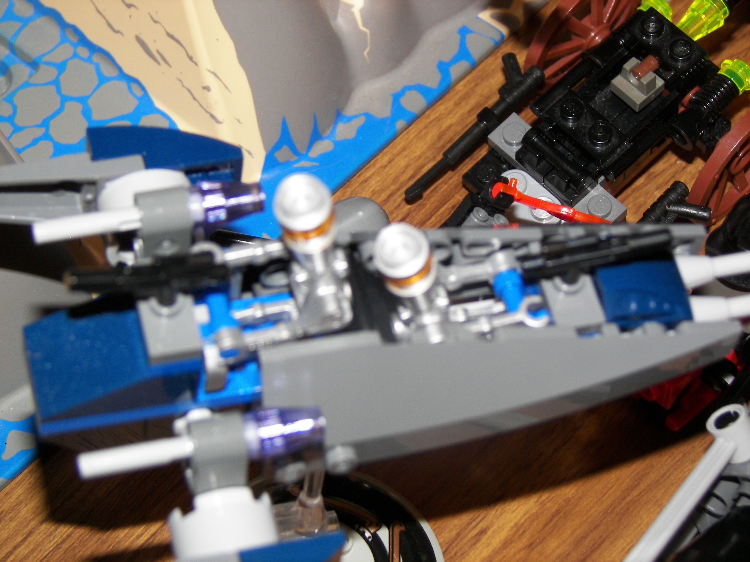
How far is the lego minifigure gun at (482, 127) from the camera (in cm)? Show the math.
Endpoints: (515, 56), (409, 202)
True size: about 3.8 cm
Apparent size = sqrt((515 - 409)^2 + (202 - 56)^2) = 180 px
Focal length: about 2250 px
Distance = focal length * true size / apparent size = 2250 * 3.8 / 180 = 47.5 cm
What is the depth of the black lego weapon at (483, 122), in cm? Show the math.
Endpoints: (514, 56), (408, 202)
True size: about 3.8 cm
Apparent size = sqrt((514 - 408)^2 + (202 - 56)^2) = 180 px
Distance = focal length * true size / apparent size = 2250 * 3.8 / 180 = 47.5 cm
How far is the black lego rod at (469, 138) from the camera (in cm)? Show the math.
Endpoints: (515, 56), (408, 202)
True size: about 3.8 cm
Apparent size = sqrt((515 - 408)^2 + (202 - 56)^2) = 181 px
Distance = focal length * true size / apparent size = 2250 * 3.8 / 181 = 47.2 cm
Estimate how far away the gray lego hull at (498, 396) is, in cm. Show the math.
Endpoints: (260, 354), (736, 342)
True size: about 7.6 cm
Apparent size = sqrt((736 - 260)^2 + (354 - 342)^2) = 476 px
Distance = focal length * true size / apparent size = 2250 * 7.6 / 476 = 35.9 cm
